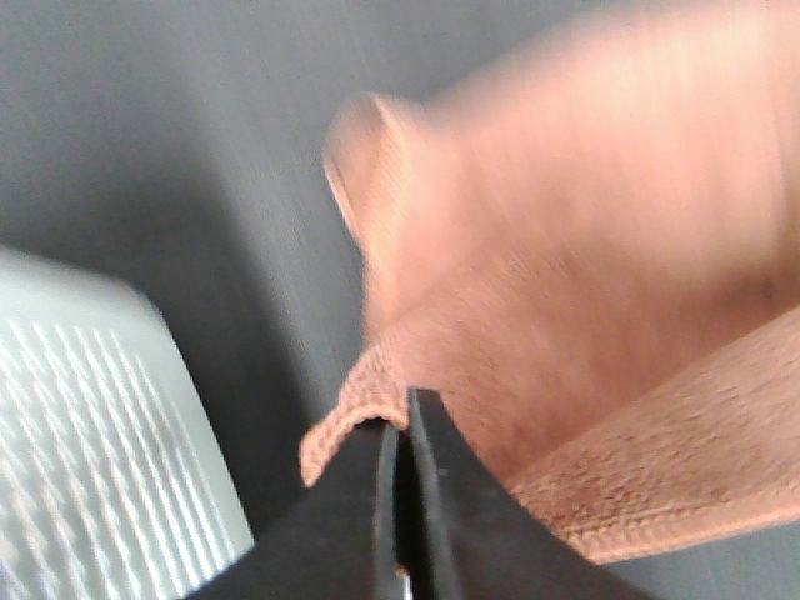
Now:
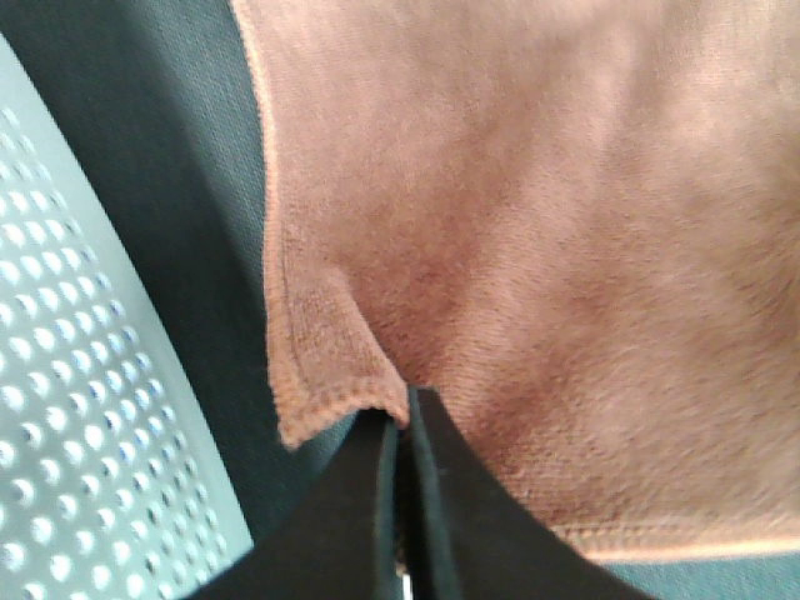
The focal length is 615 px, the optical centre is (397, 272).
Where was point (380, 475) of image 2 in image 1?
on the gripper
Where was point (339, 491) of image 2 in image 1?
on the gripper
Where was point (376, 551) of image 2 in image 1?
on the gripper
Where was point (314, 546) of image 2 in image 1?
on the gripper
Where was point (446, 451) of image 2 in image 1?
on the gripper
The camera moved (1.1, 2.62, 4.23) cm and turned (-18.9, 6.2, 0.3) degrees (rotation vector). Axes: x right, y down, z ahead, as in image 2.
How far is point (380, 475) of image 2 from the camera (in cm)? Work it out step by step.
In image 1: it moves with the camera, so can't triangulate
Depth by eye: about 8.5 cm
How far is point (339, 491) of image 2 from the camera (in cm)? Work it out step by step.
In image 1: it moves with the camera, so can't triangulate
Depth by eye: about 8.1 cm
